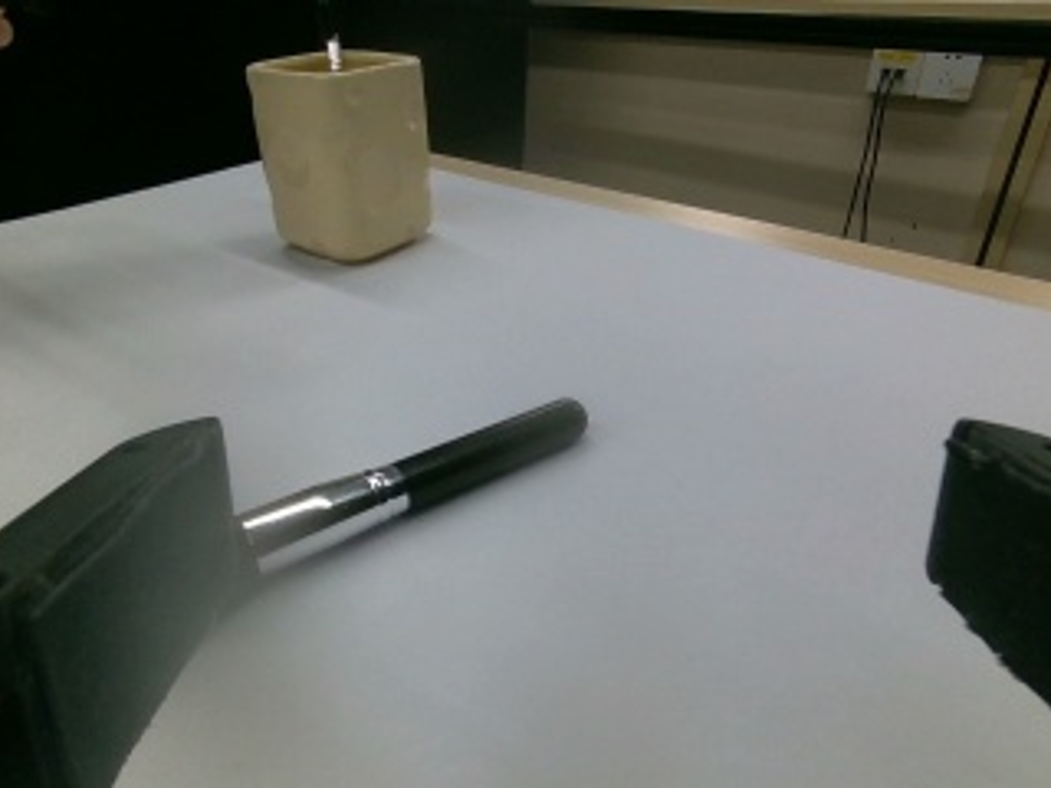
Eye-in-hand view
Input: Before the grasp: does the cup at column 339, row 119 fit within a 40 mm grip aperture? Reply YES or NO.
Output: NO
